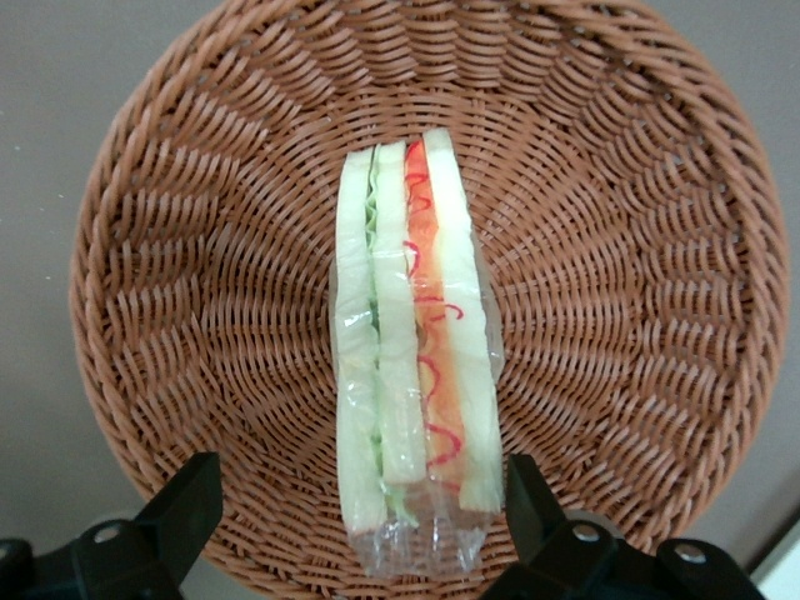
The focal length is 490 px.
The Euclidean distance from the gripper fingertips to the sandwich @ (411, 363) is 4.0 cm.
